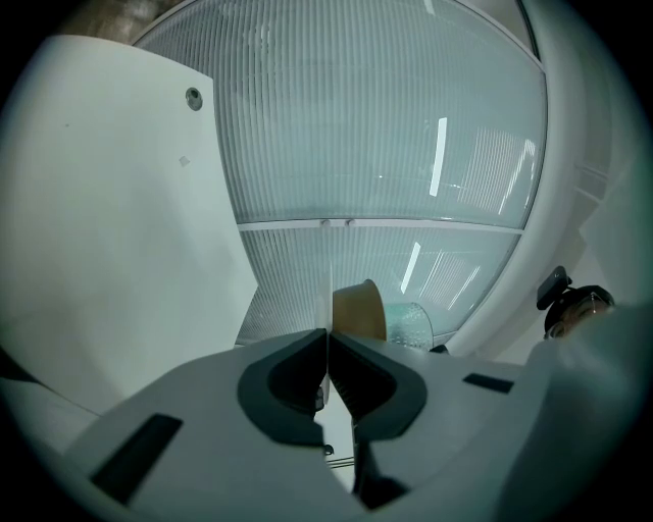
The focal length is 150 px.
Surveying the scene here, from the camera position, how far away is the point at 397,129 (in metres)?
0.404

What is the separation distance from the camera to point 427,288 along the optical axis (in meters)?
0.836

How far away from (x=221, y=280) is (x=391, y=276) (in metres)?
0.750

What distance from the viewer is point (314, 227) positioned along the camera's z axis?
607mm

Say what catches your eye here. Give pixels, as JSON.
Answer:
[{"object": "ribbed glass wall", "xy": [388, 134]}]

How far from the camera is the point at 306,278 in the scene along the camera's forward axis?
2.506ft

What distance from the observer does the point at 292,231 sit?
613 mm

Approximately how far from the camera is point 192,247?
0.991 ft

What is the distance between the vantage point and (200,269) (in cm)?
33.0

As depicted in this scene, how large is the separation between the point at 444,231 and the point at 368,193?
42.9 centimetres

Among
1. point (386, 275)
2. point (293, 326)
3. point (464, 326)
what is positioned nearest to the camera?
point (386, 275)

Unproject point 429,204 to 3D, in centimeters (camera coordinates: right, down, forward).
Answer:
(42.6, -22.9, 55.9)

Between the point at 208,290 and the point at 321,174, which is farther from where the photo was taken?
the point at 321,174

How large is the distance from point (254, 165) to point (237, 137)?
122 mm

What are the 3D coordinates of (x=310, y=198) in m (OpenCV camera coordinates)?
(-0.062, -0.225, 0.548)

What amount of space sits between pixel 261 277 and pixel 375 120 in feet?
2.698

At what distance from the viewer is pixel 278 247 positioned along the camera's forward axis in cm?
65.2

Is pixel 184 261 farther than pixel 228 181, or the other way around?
pixel 228 181
